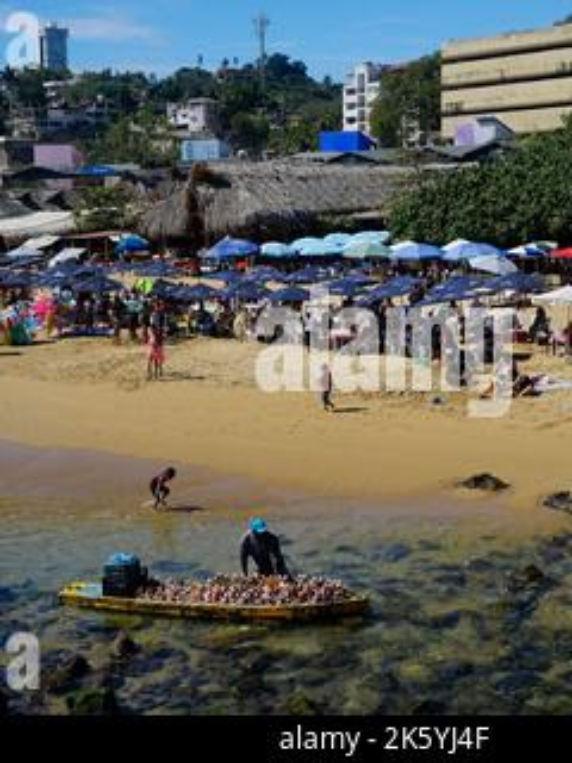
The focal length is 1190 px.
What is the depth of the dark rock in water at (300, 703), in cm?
1063.3
